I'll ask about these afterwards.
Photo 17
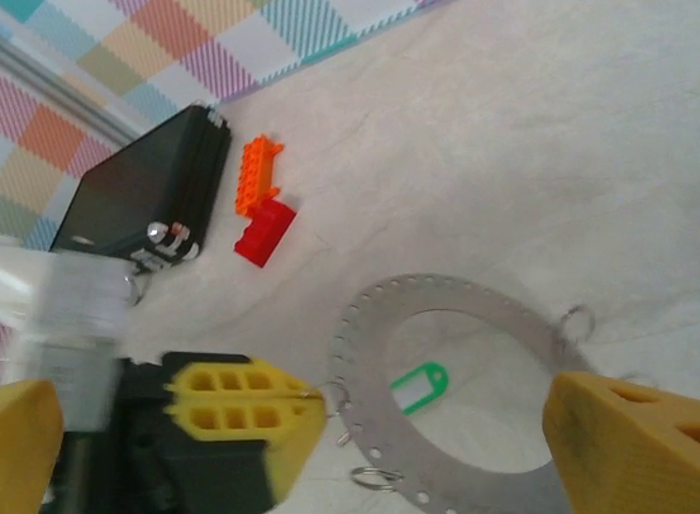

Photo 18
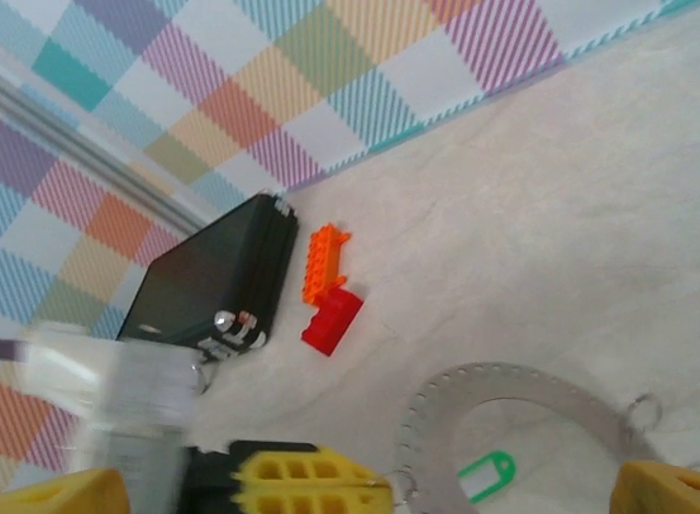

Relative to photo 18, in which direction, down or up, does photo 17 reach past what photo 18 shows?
down

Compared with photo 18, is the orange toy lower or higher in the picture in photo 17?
higher

